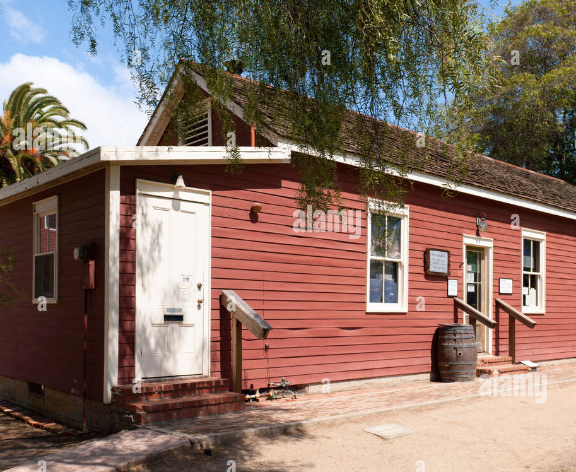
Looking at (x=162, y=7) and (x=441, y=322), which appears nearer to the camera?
(x=162, y=7)

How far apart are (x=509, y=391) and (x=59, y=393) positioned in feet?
23.0

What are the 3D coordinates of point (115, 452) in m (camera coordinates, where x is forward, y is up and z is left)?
(5.59, -2.01, 1.59)

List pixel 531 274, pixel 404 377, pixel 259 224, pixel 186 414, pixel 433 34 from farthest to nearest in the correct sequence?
1. pixel 531 274
2. pixel 404 377
3. pixel 259 224
4. pixel 186 414
5. pixel 433 34

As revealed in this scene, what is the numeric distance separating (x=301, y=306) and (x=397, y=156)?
152 inches

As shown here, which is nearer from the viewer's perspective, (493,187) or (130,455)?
(130,455)

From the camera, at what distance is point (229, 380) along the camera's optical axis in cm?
811

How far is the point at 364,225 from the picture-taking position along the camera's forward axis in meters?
10.1

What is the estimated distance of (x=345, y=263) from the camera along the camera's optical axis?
9864 mm

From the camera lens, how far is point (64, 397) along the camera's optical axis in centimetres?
848

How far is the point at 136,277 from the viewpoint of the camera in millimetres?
7458

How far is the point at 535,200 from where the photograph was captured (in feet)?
44.1

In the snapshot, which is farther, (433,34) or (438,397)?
(438,397)

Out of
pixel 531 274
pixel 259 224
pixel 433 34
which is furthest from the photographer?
pixel 531 274

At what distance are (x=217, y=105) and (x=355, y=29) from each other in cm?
145

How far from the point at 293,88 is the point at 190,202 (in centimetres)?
322

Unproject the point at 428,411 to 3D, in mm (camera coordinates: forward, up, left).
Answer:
(8062, -2418, -1933)

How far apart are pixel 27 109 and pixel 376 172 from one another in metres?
21.6

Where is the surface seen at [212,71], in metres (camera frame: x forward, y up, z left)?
(5.33, 1.44, 0.65)

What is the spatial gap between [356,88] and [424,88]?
1.93 ft

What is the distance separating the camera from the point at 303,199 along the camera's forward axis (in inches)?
230

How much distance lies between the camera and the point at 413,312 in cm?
1084

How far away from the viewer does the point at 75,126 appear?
25255 mm
